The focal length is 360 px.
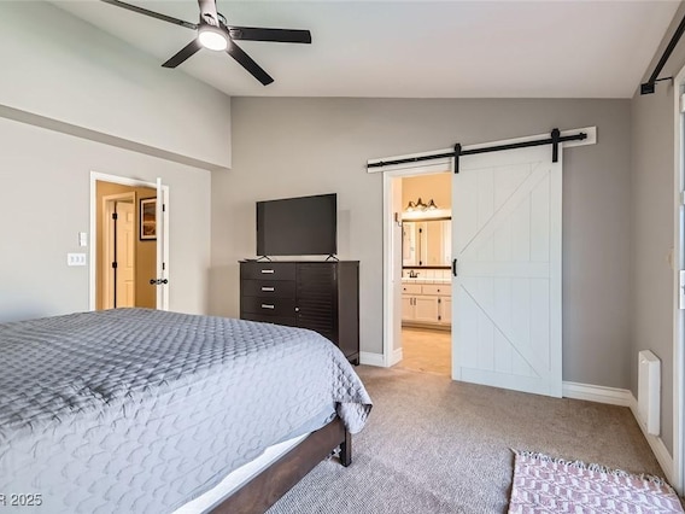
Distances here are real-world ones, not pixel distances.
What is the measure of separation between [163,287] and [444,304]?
3.85 meters

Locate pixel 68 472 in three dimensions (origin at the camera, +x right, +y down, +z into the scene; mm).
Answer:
(-681, 536, 936)

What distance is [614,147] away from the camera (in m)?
2.74

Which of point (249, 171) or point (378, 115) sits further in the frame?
point (249, 171)

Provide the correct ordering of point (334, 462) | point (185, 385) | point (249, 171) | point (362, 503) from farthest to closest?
point (249, 171)
point (334, 462)
point (362, 503)
point (185, 385)

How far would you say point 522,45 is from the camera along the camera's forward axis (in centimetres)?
226

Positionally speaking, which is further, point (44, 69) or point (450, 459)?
point (44, 69)

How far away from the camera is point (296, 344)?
1.73 m

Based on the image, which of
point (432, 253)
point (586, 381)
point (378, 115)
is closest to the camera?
point (586, 381)

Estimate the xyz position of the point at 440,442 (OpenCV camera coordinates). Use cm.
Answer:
(62, 115, 223)

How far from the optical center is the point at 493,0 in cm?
190

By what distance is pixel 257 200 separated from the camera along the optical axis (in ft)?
15.4

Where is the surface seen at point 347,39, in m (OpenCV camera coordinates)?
(0.04, -1.58, 2.63)

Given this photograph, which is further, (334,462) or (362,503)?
(334,462)

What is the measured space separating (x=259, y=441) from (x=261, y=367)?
0.28 meters

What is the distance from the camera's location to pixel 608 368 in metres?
2.78

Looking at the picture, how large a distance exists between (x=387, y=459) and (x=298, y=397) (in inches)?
31.3

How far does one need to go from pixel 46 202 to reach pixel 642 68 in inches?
188

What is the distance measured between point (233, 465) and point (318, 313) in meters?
2.45

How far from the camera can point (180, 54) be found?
256 centimetres

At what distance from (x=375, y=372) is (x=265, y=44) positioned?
3.15 meters

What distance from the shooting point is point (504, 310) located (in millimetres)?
3150

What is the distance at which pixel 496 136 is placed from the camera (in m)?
3.23
